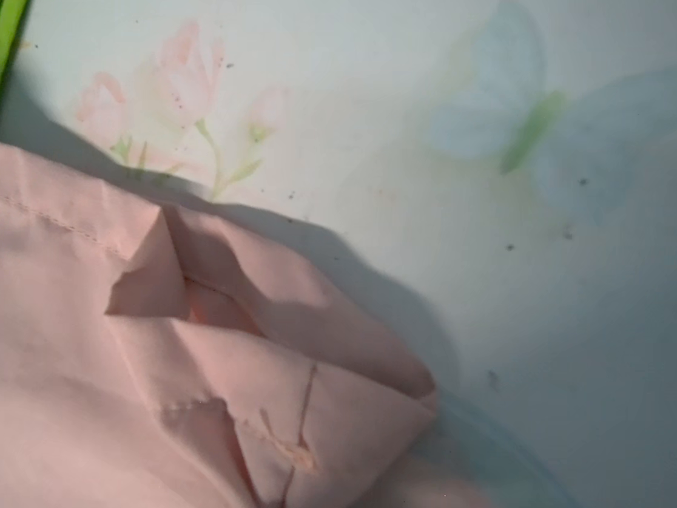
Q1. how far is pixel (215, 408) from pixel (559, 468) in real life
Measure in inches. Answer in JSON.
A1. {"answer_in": 2.7}

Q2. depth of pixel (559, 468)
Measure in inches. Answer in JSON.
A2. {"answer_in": 3.2}

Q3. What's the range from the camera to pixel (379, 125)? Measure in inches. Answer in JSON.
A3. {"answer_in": 3.9}

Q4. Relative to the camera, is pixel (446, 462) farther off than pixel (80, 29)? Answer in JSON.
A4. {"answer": false}

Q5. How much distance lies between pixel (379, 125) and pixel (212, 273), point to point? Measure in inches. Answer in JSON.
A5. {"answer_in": 2.1}

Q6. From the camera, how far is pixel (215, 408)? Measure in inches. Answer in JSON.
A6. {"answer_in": 3.6}

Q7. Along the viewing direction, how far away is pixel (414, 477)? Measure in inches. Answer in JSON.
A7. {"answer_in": 3.4}

